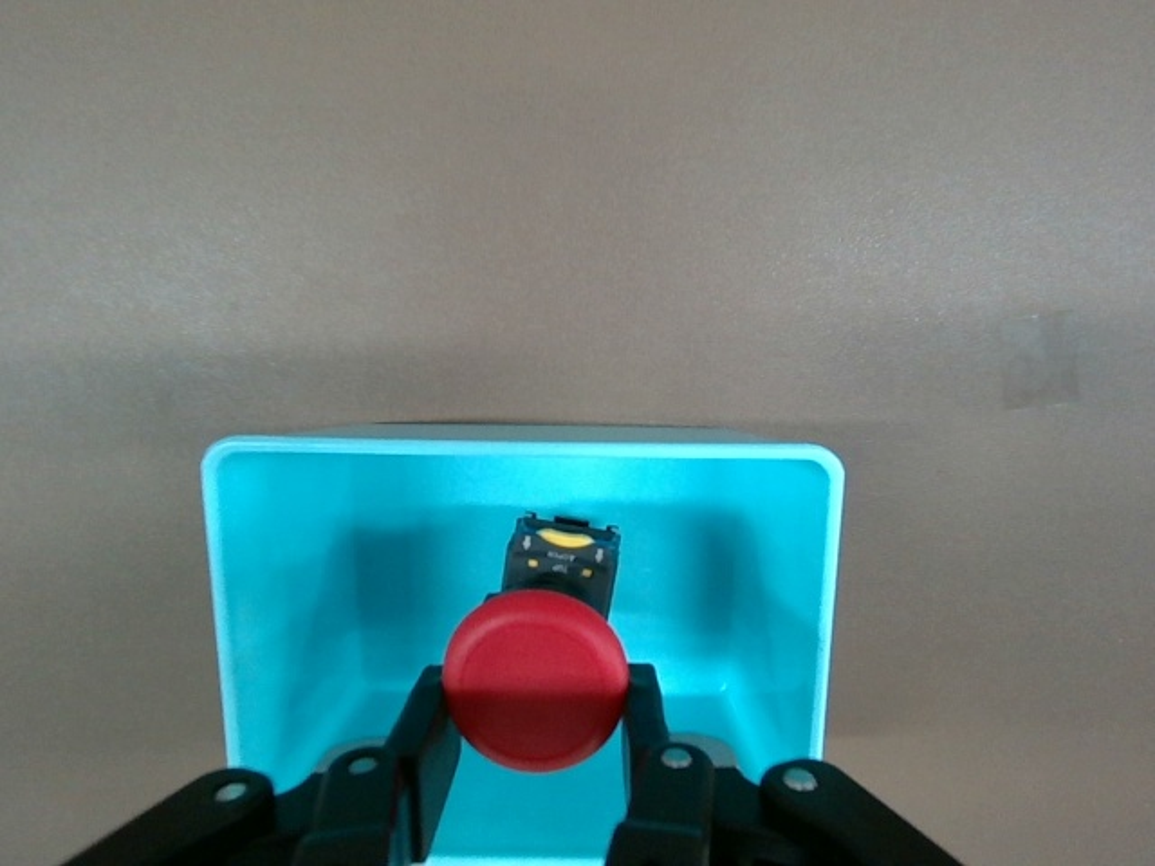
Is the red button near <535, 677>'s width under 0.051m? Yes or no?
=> Yes.
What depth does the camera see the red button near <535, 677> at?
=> Approximately 0.141m.
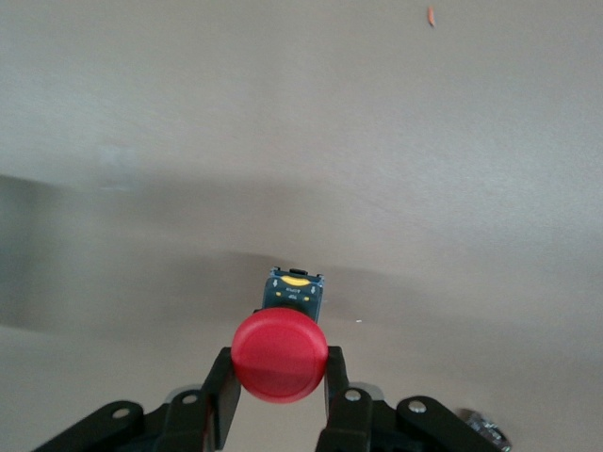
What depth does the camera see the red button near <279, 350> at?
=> Approximately 0.138m.
